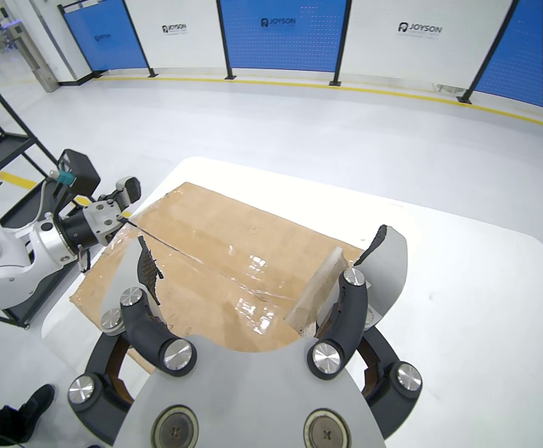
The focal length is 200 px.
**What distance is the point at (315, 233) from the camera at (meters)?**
Roughly 0.280 meters.

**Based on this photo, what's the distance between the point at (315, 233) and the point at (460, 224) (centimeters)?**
Looks like 43.8 centimeters.

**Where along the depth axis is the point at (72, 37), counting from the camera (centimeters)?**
Maybe 283.0 centimeters.

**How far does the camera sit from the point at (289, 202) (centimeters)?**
52.3 centimeters, roughly.

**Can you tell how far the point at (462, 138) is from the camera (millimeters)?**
The point at (462, 138) sits about 1645 millimeters away.

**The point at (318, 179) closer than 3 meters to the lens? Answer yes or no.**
yes

